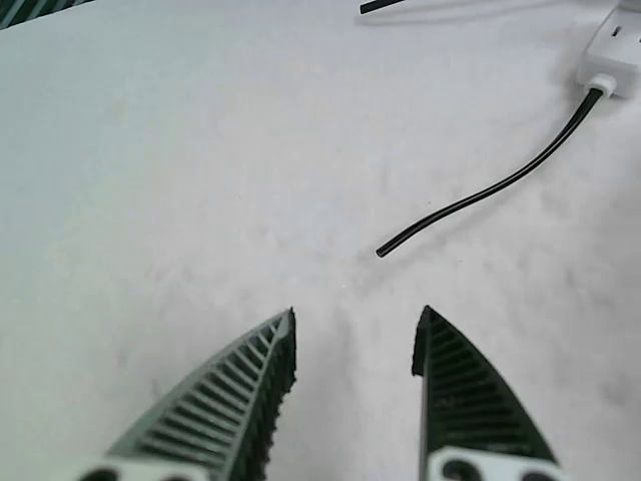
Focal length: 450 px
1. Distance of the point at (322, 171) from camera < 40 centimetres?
yes
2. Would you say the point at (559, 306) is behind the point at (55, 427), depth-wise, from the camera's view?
no
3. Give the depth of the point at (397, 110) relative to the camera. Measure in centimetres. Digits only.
20.4
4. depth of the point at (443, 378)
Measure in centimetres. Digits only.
9.7
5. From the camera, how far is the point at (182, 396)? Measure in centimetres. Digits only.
9.1
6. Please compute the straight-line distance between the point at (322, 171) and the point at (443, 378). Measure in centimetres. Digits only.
12.1
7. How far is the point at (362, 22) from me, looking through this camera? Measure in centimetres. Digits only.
23.3
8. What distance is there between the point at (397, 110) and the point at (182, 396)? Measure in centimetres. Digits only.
15.7
